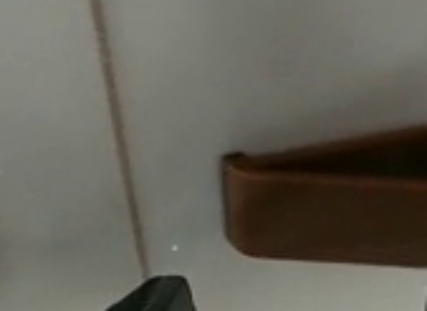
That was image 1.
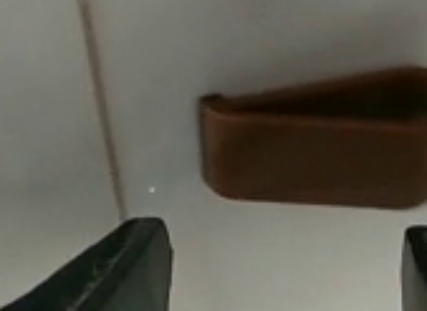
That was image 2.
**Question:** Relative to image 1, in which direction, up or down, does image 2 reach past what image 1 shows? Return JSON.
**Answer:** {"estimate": "down"}

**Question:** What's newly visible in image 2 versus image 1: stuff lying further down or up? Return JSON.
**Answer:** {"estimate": "down"}

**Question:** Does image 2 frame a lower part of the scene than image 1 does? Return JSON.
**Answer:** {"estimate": "yes"}

